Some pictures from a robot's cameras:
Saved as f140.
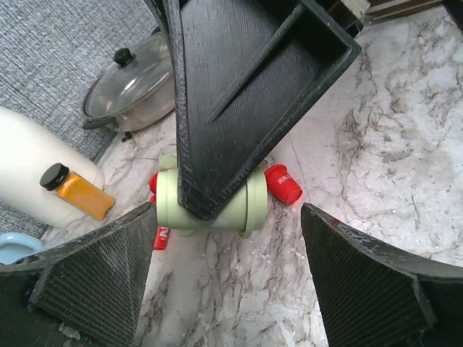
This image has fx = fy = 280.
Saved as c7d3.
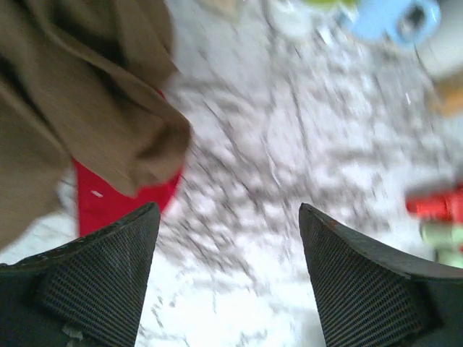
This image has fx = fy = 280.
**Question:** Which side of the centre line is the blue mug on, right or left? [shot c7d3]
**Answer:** right

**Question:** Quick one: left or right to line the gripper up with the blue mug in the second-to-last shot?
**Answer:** left

